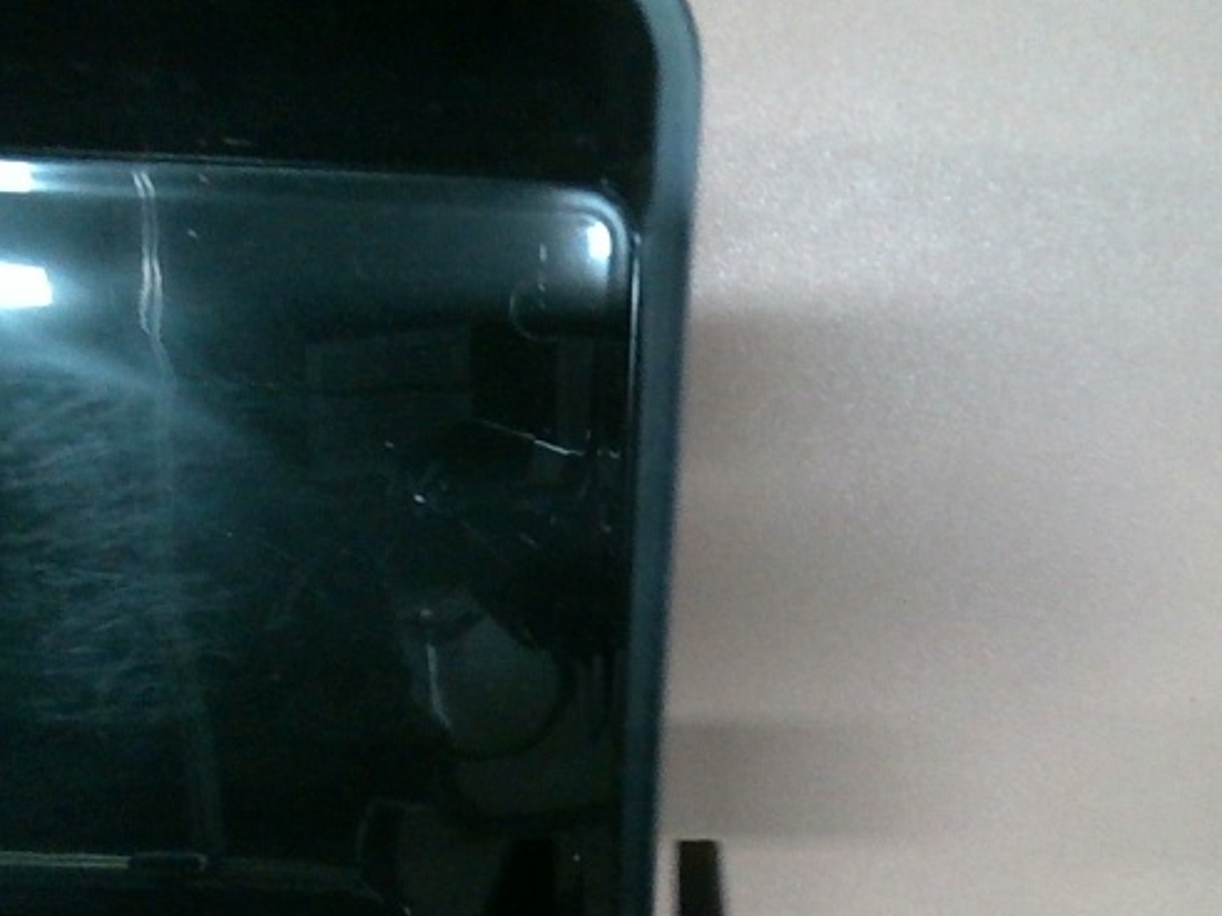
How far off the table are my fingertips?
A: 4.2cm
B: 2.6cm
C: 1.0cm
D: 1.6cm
A
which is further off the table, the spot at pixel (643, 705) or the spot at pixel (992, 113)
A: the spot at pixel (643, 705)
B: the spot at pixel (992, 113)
A
